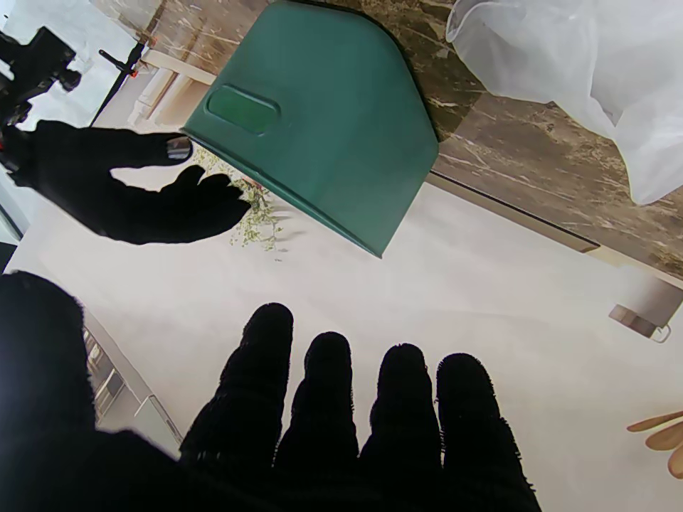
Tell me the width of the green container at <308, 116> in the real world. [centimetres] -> Roughly 14.8 centimetres.
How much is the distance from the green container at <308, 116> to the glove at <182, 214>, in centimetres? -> Roughly 12.3 centimetres.
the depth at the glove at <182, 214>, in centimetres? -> Roughly 31.0 centimetres.
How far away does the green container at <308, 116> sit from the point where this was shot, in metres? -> Roughly 0.285 metres.
